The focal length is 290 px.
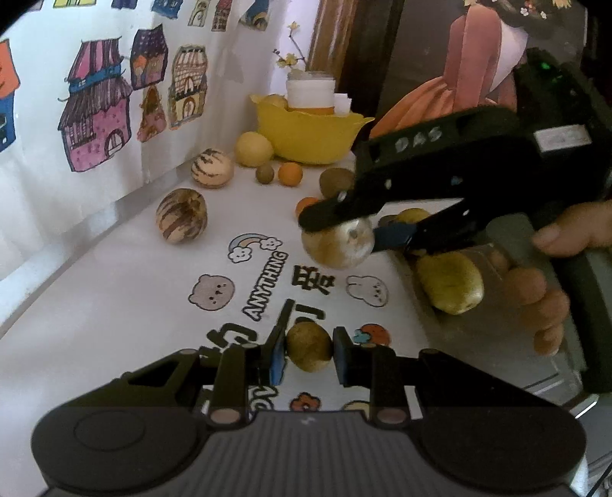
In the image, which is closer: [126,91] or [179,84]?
[126,91]

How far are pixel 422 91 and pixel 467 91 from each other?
13.7cm

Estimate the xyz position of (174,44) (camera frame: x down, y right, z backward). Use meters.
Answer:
(-0.230, -0.140, -0.202)

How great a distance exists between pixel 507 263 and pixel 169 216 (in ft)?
0.80

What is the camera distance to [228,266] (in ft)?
0.77

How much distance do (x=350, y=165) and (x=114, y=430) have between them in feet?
1.74

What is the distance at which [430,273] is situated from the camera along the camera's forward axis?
23.2 centimetres

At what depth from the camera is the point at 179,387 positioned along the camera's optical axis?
0.07 metres

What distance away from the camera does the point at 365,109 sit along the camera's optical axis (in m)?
0.70

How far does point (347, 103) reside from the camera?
1.512 ft

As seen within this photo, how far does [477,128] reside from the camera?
0.09 meters

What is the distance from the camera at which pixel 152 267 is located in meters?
0.21

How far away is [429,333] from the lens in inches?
8.47

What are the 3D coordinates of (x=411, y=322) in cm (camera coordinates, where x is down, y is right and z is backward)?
(4.8, 8.7, -22.4)

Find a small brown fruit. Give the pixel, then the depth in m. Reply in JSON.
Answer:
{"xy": [308, 345], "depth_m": 0.124}

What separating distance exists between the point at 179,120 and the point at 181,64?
69mm

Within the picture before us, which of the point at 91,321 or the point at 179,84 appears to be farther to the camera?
the point at 179,84

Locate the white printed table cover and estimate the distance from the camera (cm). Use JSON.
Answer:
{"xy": [114, 306], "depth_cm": 17.1}

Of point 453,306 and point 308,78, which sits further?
point 308,78
